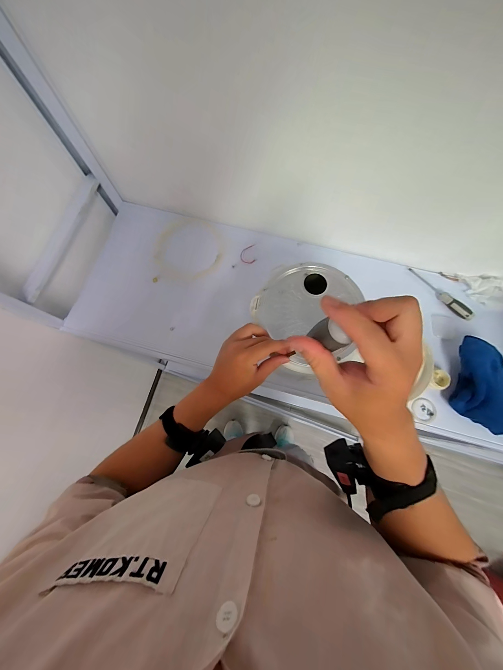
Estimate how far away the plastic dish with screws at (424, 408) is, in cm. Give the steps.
Edge pixels: (410, 409), (435, 409)
Actual size across the view ≈ 5.7 cm
Size in pixels = 435 − 410 = 25 px
Focal length ≈ 250 px
Distance = focal length × actual size ÷ size in pixels = 250 × 5.7 ÷ 25 = 57.0 cm
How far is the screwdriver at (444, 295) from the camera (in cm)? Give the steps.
Edge pixels: (407, 269), (473, 317)
Actual size across the view ≈ 20.6 cm
Size in pixels = √((473 − 407)² + (317 − 269)²) = 82 px
Distance = focal length × actual size ÷ size in pixels = 250 × 20.6 ÷ 82 = 62.8 cm
